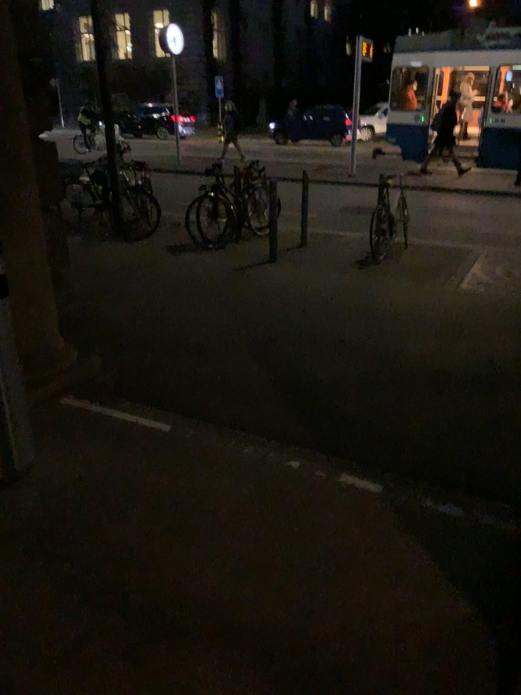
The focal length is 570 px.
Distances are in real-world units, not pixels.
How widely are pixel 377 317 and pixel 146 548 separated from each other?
3.31 meters

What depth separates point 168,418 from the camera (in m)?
2.99

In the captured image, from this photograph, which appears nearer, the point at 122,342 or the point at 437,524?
the point at 437,524

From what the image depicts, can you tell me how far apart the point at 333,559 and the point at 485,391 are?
2.05m

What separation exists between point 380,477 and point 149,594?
3.79ft

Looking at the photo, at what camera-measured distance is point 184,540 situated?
2.10 metres

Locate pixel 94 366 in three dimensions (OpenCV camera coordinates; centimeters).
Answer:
(-98, 16, 343)

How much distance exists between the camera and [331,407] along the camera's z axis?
11.1ft

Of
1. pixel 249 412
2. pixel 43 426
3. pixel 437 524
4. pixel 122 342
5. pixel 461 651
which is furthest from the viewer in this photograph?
pixel 122 342

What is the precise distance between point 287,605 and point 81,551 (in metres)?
0.76

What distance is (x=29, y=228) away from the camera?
2.95 metres

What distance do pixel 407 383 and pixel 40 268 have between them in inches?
91.1

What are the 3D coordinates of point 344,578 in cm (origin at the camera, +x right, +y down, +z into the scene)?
(29, 80, 193)

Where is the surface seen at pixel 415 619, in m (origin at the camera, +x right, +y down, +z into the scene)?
(0.48, 0.86, 1.77)

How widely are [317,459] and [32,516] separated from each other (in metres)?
1.24

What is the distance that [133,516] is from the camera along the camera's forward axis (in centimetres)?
222

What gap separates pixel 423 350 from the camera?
13.9ft

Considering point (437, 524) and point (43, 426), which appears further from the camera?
point (43, 426)

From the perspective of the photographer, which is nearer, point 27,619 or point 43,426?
point 27,619

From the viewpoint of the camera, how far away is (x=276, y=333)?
4508 millimetres

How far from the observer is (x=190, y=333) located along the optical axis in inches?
177

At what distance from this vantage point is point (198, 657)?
5.40ft

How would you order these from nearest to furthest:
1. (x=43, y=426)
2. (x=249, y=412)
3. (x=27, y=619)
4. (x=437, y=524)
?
(x=27, y=619) < (x=437, y=524) < (x=43, y=426) < (x=249, y=412)
